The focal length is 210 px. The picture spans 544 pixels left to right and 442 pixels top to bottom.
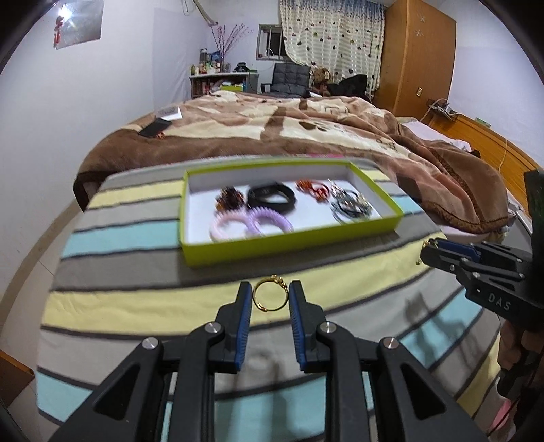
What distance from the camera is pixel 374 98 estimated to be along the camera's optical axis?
188.4 cm

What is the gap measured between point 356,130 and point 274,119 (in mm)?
416

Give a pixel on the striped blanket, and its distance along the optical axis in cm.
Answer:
(136, 306), 15.7 cm

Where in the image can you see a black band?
(271, 197)

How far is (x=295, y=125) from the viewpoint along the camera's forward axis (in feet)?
2.541

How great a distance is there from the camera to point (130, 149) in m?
0.539

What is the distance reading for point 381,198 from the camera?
0.930 feet

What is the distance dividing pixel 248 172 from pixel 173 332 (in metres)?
0.241

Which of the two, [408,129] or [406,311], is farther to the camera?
[408,129]

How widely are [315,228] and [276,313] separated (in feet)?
0.299

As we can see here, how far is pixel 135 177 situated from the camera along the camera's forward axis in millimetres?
319

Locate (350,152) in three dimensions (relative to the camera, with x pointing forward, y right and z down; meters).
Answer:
(0.638, 0.276, -0.274)

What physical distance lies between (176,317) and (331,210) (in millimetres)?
231

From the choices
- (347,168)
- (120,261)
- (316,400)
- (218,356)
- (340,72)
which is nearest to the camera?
(218,356)

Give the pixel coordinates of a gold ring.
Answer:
(270, 295)

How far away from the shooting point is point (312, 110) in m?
1.070

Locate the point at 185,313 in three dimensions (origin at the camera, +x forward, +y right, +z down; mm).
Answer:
(161, -72, 69)

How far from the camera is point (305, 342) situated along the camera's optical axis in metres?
0.068

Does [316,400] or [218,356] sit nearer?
[218,356]

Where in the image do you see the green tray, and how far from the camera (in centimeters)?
(306, 242), 21.8 centimeters

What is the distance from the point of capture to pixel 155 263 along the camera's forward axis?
0.196 m
